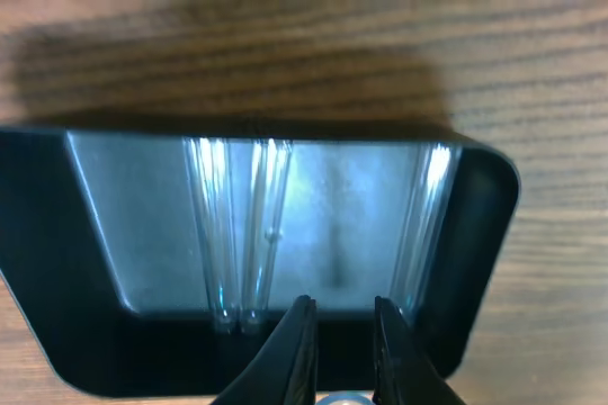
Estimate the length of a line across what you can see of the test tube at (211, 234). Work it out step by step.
Real size ≈ 1.6 cm
Endpoints: (198, 236), (233, 233)
Apparent size = √((233 − 198)² + (236 − 233)²) = 35 px
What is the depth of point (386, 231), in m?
0.18
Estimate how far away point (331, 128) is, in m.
0.15
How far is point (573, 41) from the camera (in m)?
0.15
